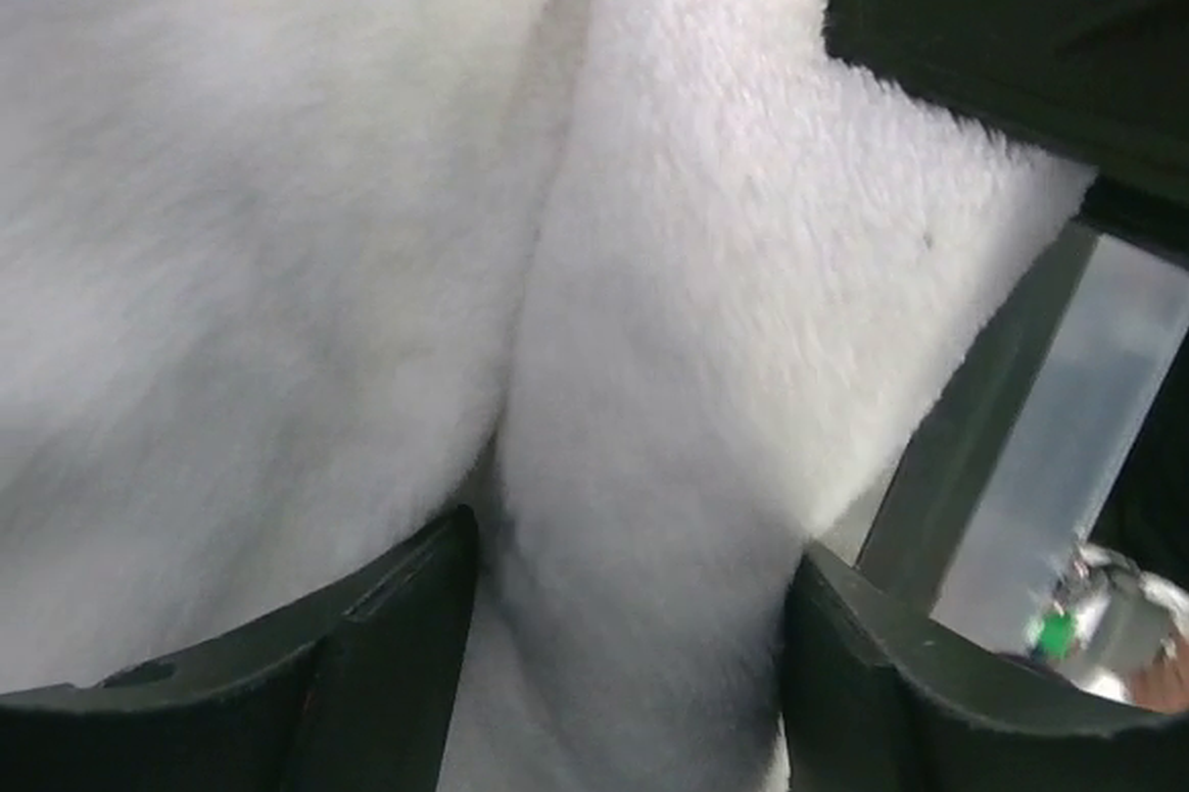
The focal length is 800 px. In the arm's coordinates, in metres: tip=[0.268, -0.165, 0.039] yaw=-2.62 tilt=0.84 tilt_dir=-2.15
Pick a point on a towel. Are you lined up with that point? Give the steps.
Towel: at (360, 215)
Where the gripper would land if lowered straight down: (619, 534)
Offset right in the picture ≈ -0.024 m
Offset up in the picture ≈ 0.058 m
Picture right, in the arm's axes = (cos(yaw), sin(yaw)) = (cos(-2.62), sin(-2.62)) = (-0.867, -0.498)
Picture up, in the arm's axes = (-sin(yaw), cos(yaw)) = (0.498, -0.867)
Move = offset right * picture right + offset up * picture up = -0.024 * (-0.867, -0.498) + 0.058 * (0.498, -0.867) = (0.050, -0.038) m
New position = tip + move = (0.268, -0.165) + (0.050, -0.038) = (0.318, -0.203) m
Length of the move = sqrt(0.050^2 + (-0.038)^2) = 0.063 m
Lined up (within 0.02 m)? 0.063 >= 0.02, so no
